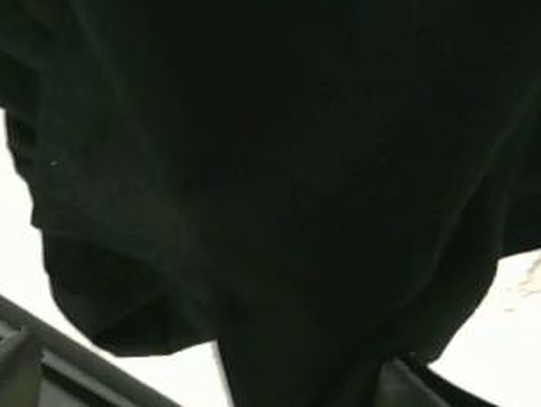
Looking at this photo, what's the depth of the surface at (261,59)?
Roughly 6.8 inches

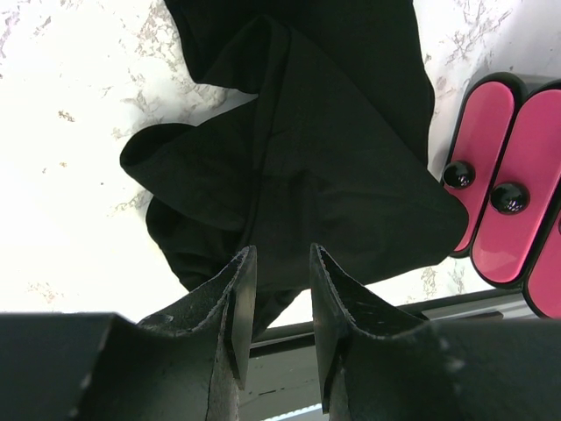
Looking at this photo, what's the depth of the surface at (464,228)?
Roughly 12.9 inches

